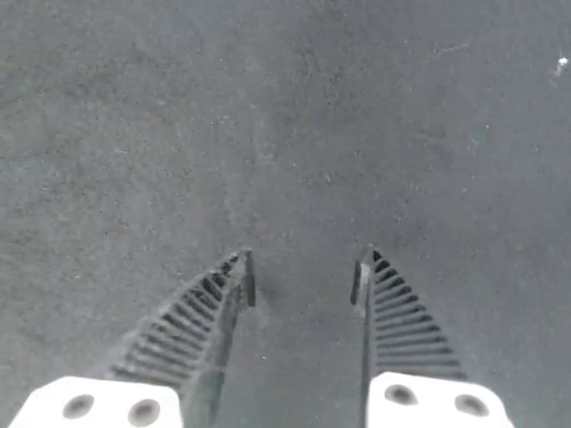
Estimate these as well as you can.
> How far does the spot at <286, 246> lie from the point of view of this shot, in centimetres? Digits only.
19
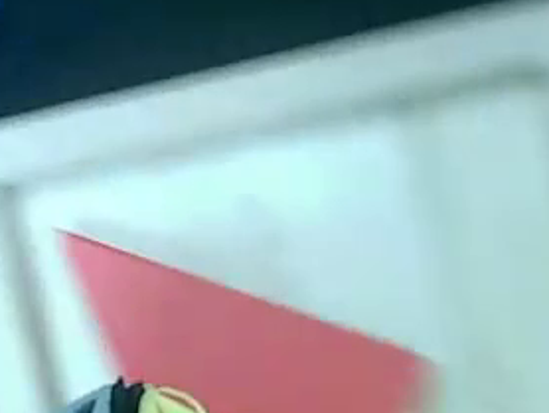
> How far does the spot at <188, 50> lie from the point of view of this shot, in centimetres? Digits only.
17
